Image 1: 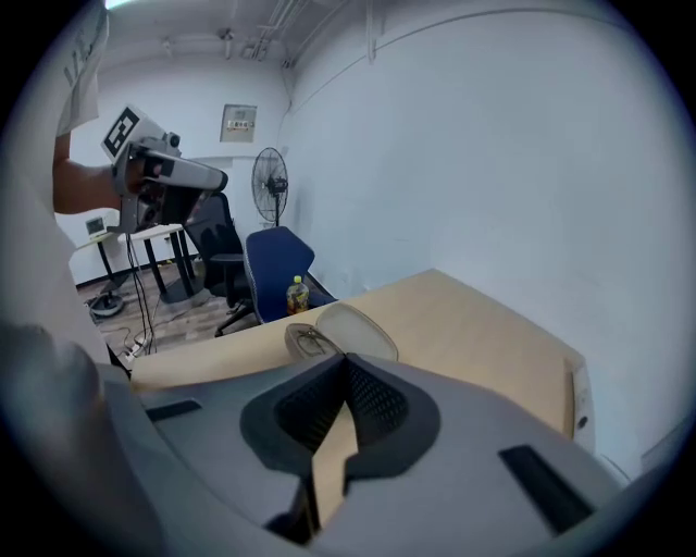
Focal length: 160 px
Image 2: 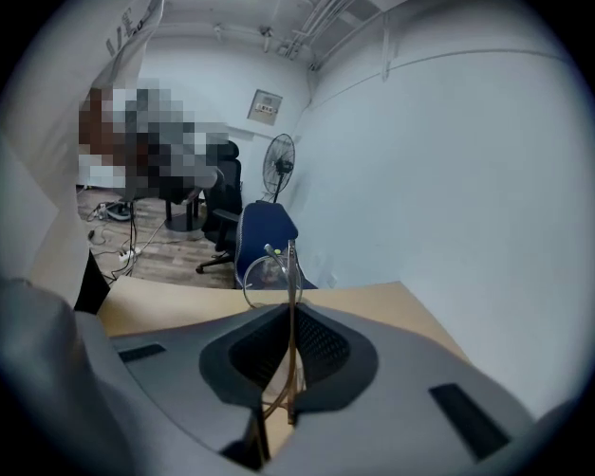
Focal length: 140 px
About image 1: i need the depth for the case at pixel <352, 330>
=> Roughly 10.7 inches.
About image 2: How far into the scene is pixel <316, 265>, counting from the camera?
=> Roughly 53.2 inches.
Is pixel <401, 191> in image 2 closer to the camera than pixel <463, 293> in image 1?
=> No.
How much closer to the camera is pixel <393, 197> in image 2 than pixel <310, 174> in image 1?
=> 35.0 inches.
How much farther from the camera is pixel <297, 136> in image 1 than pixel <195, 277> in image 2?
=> 25.8 inches.
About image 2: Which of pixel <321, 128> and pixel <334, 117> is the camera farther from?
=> Pixel <321, 128>.
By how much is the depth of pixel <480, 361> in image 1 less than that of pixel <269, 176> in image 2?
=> 68.7 inches.
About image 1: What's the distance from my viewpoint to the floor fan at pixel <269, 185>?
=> Roughly 63.9 inches.
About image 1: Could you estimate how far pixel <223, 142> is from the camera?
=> Roughly 65.3 inches.
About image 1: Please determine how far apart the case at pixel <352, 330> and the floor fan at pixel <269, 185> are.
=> Roughly 77.6 inches.
